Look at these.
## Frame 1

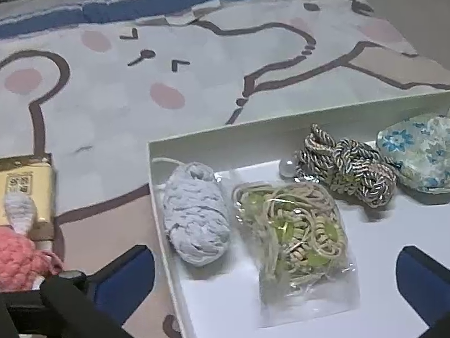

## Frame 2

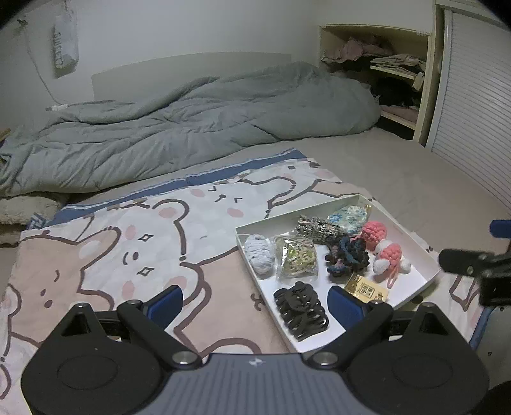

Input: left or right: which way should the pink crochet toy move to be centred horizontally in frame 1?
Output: right
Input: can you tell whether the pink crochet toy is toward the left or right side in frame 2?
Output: right
